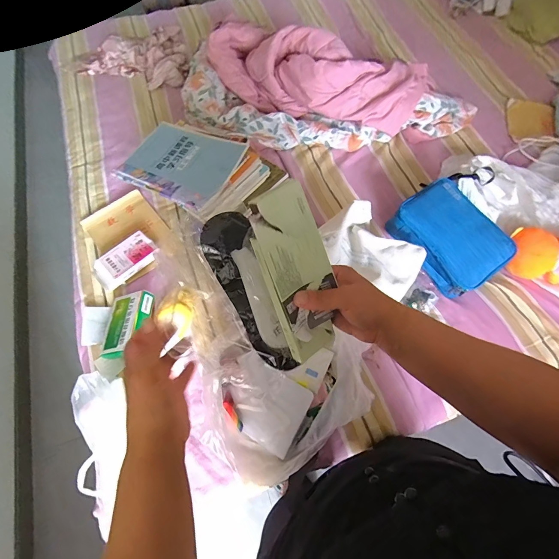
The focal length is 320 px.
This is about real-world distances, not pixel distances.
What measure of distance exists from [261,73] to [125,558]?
117.0cm

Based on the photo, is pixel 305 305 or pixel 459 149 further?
pixel 459 149

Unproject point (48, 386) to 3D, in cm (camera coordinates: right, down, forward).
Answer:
(-94.9, 43.9, 133.2)

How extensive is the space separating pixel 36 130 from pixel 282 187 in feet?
7.79

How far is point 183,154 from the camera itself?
85.5 cm

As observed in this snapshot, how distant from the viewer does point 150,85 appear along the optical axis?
46.19 inches

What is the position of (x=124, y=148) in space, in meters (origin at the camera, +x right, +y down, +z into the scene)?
(-0.512, -0.433, 1.070)

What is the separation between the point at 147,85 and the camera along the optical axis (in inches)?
46.23

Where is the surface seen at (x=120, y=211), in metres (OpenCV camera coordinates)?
(-0.479, -0.206, 0.980)

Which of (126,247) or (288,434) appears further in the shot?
(126,247)

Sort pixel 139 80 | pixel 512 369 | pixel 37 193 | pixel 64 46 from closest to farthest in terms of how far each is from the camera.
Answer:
pixel 512 369, pixel 139 80, pixel 64 46, pixel 37 193

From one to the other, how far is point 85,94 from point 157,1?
140.7cm

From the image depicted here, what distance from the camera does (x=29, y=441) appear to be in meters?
1.23

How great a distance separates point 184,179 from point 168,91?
1.900ft

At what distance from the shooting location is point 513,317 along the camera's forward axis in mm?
817

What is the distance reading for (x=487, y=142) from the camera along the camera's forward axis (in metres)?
1.04

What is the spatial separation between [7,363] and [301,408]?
1.32m

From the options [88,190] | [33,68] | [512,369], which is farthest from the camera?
[33,68]

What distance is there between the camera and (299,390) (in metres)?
0.68

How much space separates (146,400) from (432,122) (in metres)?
1.12

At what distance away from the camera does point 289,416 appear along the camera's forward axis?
0.67 m

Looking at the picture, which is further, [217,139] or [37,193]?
[37,193]

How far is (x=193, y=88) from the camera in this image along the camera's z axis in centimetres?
102.7
